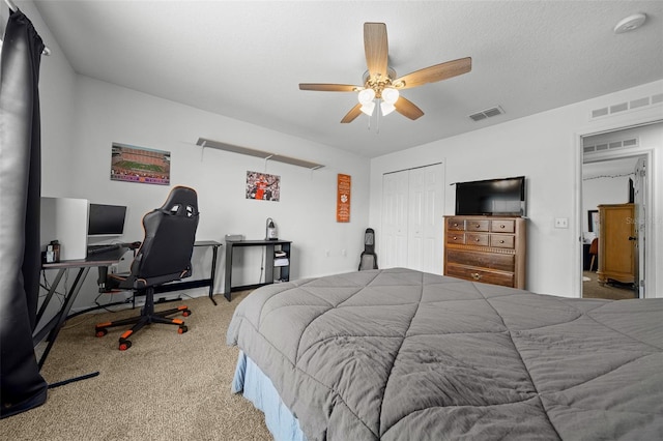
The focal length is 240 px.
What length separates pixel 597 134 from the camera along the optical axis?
2.78 metres

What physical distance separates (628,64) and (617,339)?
2801 millimetres

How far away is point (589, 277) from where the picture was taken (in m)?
4.85

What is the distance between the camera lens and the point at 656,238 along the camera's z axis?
2785 millimetres

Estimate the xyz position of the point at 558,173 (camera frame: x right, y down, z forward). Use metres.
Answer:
(2.84, -0.59, 3.00)

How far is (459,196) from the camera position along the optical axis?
3.76 meters

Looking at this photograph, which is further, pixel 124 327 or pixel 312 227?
pixel 312 227

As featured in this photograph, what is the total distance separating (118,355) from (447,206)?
14.5 feet

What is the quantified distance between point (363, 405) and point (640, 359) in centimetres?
83

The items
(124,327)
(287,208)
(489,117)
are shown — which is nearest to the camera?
(124,327)

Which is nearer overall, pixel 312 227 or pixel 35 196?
pixel 35 196

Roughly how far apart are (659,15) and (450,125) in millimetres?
1997

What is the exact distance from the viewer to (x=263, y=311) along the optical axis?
1228 mm

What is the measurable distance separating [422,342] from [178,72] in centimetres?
322

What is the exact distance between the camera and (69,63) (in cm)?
245

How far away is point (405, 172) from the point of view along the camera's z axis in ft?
15.6

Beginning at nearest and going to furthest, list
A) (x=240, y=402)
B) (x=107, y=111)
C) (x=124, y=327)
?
(x=240, y=402) < (x=124, y=327) < (x=107, y=111)

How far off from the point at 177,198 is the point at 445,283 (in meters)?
2.30

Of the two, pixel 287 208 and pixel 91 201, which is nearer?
pixel 91 201

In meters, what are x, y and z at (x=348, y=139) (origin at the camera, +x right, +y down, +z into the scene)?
(0.31, -1.45, 4.28)

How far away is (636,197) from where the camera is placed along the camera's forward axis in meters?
3.69

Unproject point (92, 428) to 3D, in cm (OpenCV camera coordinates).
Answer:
(-122, 106, 122)

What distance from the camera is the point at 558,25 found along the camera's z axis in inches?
70.6
